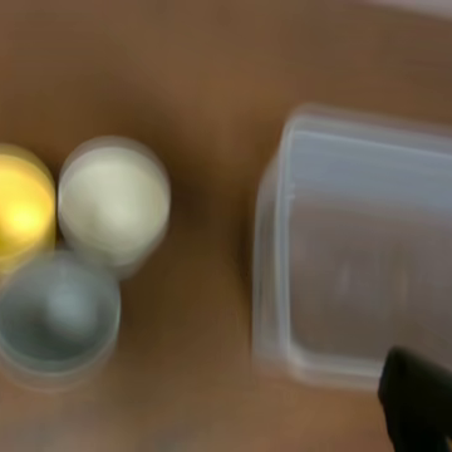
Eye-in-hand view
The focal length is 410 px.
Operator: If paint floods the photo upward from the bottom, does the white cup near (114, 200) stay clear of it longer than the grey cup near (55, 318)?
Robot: yes
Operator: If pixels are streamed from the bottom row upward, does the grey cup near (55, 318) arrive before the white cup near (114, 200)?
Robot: yes
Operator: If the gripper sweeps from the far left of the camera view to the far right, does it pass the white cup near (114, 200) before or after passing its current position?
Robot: before
